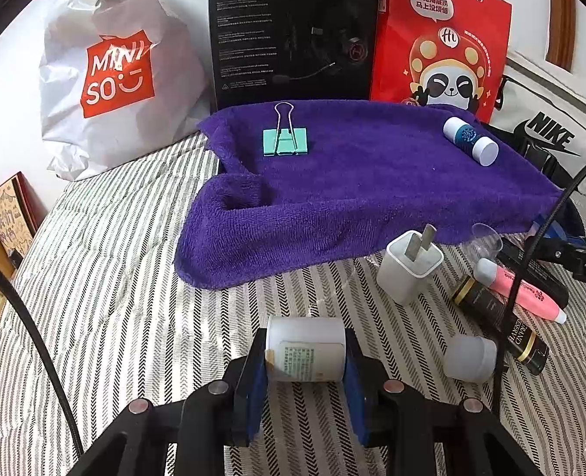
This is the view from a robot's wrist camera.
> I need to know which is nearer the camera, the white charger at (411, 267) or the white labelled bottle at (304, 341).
white labelled bottle
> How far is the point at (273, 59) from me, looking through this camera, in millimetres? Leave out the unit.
281
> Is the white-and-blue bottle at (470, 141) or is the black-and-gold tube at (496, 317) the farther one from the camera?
white-and-blue bottle
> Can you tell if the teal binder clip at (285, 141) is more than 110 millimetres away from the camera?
Yes
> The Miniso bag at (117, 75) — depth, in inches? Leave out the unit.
7.4
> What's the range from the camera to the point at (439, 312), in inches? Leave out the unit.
5.1
